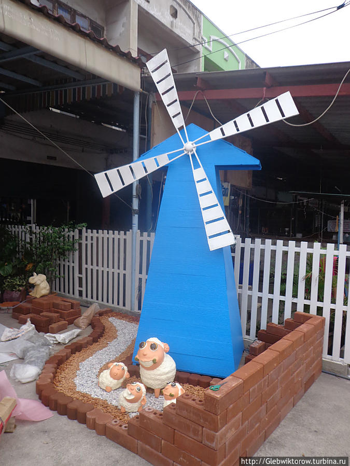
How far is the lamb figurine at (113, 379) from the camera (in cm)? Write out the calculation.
Endpoints: (125, 364), (101, 389)
Actual size ≈ 32.7 cm
Size in pixels = sqrt((125 - 101)^2 + (389 - 364)^2) = 35 px
Focal length ≈ 340 px
Distance = focal length * actual size / size in pixels = 340 * 32.7 / 35 = 317.7 cm
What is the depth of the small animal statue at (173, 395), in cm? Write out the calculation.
Endpoints: (181, 385), (163, 407)
Actual size ≈ 24.0 cm
Size in pixels = sqrt((181 - 163)^2 + (407 - 385)^2) = 28 px
Distance = focal length * actual size / size in pixels = 340 * 24.0 / 28 = 291.4 cm
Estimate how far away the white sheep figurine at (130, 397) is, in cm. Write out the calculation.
Endpoints: (132, 382), (132, 413)
Actual size ≈ 26.0 cm
Size in pixels = 413 - 382 = 31 px
Distance = focal length * actual size / size in pixels = 340 * 26.0 / 31 = 285.2 cm
